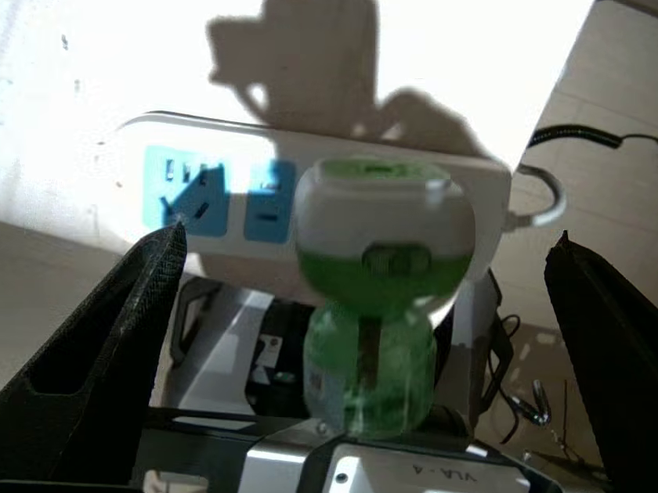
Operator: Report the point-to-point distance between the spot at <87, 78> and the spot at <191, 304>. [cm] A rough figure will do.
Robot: 69 centimeters
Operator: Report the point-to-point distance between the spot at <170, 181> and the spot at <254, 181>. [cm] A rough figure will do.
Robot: 4 centimeters
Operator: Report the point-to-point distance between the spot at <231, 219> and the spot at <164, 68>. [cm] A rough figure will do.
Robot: 7 centimeters
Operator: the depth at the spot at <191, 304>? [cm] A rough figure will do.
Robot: 88 centimeters
